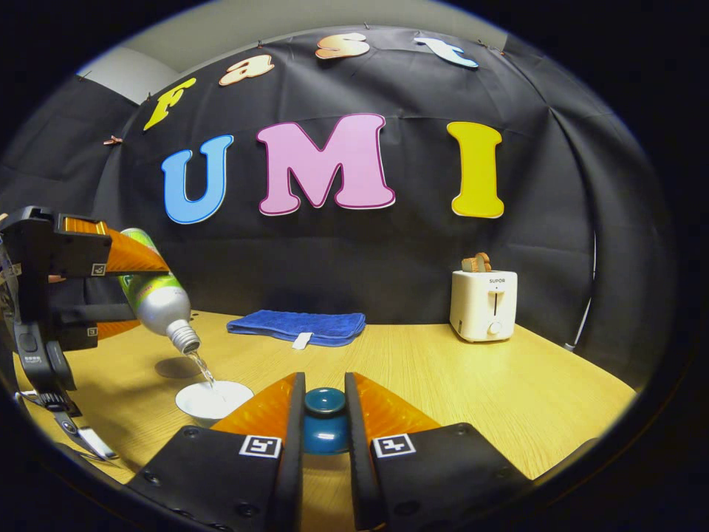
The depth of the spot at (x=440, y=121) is 20.6 inches.
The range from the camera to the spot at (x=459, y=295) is 20.4 inches.
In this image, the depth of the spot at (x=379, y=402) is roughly 4.0 inches.
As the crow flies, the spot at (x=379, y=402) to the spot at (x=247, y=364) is 14.6 inches.
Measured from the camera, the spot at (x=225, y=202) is 26.8 inches away.
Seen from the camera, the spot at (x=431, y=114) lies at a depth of 20.6 inches.
